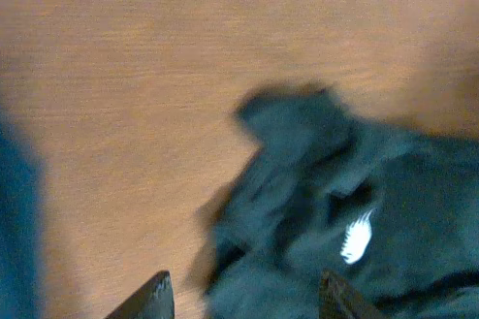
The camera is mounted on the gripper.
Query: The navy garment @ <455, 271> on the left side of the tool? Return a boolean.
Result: False
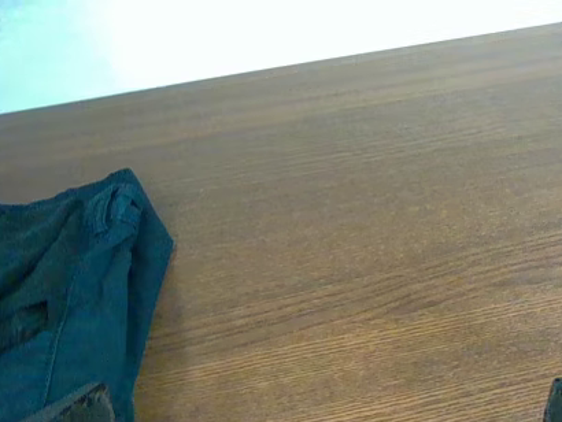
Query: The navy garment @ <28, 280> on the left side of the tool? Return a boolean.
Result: True
